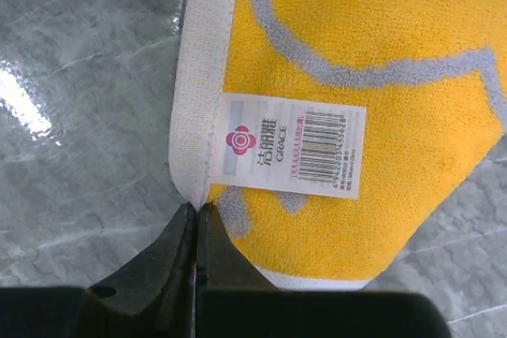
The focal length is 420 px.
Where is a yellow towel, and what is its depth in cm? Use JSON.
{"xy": [406, 14], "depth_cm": 14.7}
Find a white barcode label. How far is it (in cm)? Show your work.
Position in the image: (283, 144)
Opposite edges: (214, 137), (361, 153)
Size in the image = sqrt((361 - 214)**2 + (153 - 137)**2) = 148 px
True size ~ 5.4 cm
Depth = focal length * true size / size in the image = 420 * 5.4 / 148 = 15.3 cm
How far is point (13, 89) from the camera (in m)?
0.161
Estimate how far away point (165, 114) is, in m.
0.169
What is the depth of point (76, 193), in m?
0.169
